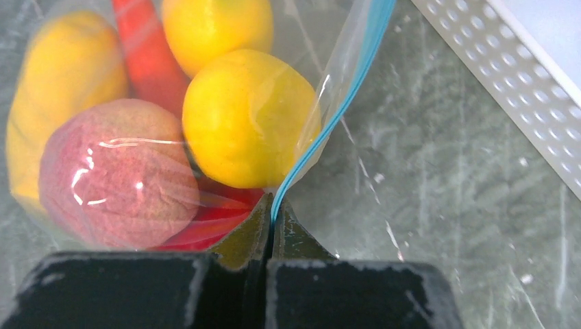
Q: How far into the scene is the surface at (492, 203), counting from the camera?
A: 24 cm
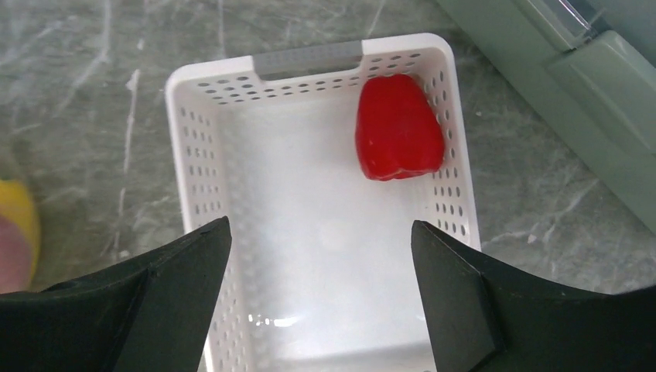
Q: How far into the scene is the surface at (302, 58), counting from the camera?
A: 24 cm
